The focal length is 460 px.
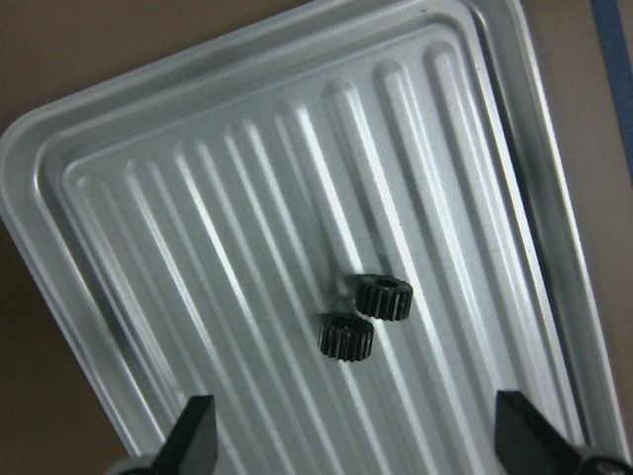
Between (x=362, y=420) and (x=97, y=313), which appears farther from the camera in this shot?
(x=362, y=420)

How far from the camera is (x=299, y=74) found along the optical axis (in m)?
0.175

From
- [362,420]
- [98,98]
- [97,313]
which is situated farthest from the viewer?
[362,420]

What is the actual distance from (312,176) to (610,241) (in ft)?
0.435

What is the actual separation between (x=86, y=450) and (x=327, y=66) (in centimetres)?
19.4

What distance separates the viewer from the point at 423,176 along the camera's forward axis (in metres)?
0.187

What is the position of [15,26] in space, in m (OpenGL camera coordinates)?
(-0.110, 0.077, -0.165)

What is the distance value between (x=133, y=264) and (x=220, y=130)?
6.5cm

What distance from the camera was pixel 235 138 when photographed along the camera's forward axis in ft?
0.586

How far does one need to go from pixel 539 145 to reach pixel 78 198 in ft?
0.598

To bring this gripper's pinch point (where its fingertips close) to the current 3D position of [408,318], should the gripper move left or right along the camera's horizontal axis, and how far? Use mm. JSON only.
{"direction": "right", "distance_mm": 27}

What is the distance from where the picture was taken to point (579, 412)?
216mm

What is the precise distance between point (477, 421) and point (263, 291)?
11.7 centimetres

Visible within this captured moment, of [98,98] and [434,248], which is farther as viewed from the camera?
[434,248]

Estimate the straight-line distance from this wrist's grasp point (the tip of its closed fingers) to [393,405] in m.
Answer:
0.056

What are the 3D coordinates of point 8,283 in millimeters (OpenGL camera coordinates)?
(-125, -19, -185)

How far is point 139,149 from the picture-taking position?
0.580 feet

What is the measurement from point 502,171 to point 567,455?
113 mm

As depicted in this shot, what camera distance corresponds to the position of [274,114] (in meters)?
0.178

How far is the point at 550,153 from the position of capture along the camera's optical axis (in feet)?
0.589

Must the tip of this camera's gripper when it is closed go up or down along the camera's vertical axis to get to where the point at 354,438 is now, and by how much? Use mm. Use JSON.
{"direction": "down", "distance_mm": 34}

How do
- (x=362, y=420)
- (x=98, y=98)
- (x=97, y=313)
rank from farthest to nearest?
(x=362, y=420)
(x=97, y=313)
(x=98, y=98)

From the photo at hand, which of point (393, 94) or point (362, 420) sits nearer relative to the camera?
point (393, 94)

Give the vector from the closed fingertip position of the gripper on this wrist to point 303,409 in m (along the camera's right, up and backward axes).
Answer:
(-0.019, -0.019, -0.045)

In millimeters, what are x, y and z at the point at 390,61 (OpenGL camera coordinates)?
(27, 68, -177)

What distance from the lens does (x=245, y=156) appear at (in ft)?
0.592

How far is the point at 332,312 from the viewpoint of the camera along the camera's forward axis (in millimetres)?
196
